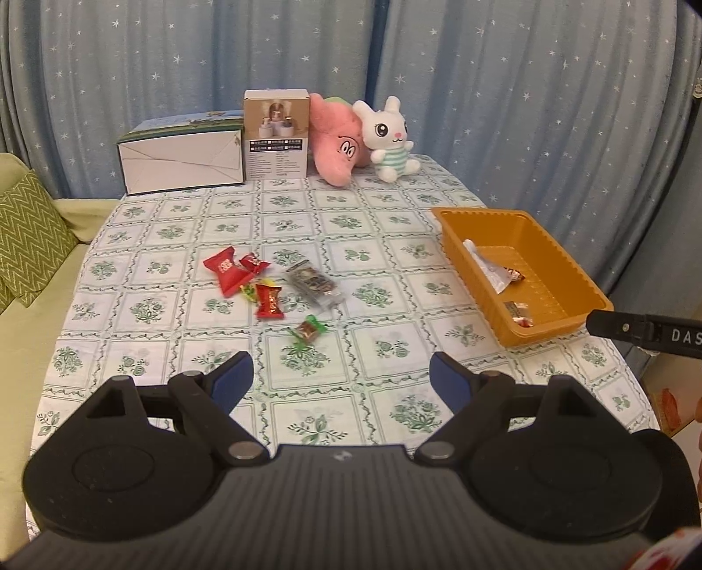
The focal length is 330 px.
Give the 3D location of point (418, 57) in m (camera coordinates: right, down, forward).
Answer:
(0.199, -0.573, 0.701)

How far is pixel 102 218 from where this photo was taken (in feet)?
3.051

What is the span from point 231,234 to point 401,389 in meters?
0.354

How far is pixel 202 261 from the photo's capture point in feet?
1.495

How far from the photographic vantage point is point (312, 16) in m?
0.663

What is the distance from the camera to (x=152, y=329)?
353 millimetres

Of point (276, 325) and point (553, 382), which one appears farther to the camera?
point (276, 325)

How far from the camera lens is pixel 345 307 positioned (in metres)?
0.416

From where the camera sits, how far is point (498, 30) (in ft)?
2.164

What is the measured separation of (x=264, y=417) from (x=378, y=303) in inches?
8.19

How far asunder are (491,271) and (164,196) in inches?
24.50

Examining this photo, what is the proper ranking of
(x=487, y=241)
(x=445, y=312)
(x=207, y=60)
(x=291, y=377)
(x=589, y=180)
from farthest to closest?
1. (x=589, y=180)
2. (x=207, y=60)
3. (x=487, y=241)
4. (x=445, y=312)
5. (x=291, y=377)

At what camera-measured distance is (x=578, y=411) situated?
2.71 inches

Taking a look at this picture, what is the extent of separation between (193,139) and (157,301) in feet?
1.151

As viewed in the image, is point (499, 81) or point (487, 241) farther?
point (499, 81)

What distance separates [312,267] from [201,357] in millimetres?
185

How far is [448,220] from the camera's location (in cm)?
51.6

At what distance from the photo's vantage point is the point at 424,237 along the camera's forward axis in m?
0.551

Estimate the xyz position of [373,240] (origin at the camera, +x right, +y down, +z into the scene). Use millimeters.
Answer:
(50, -59, 528)

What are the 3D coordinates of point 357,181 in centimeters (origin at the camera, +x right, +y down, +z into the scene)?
(3.3, -21.0, 69.8)

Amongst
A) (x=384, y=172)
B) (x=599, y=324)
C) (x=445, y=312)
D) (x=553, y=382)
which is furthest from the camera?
(x=384, y=172)

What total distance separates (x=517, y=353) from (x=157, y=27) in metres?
1.157
